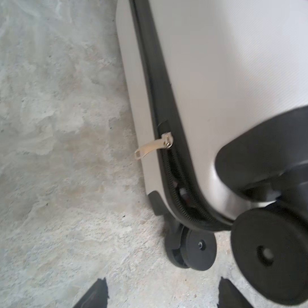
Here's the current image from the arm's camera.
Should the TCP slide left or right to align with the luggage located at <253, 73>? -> Right
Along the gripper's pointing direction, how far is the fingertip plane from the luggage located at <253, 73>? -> 64 millimeters
